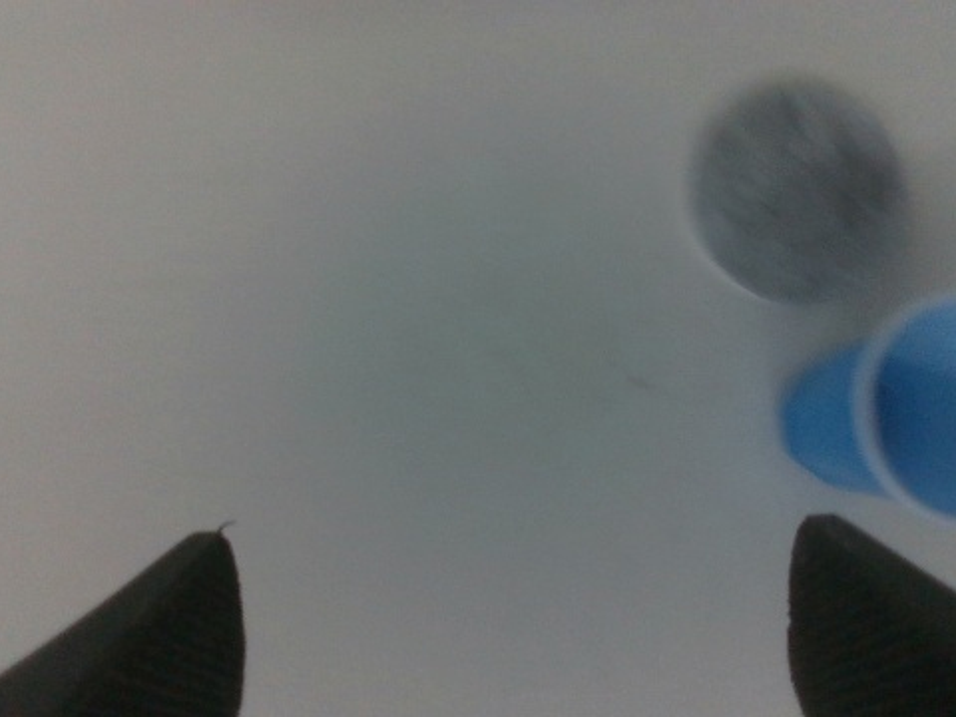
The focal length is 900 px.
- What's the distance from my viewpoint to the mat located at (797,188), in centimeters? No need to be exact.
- approximately 34 cm
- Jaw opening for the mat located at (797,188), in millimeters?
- approximately 85 mm
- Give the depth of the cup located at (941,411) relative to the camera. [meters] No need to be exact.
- approximately 0.30 m
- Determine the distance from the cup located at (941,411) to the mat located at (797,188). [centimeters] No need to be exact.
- approximately 10 cm
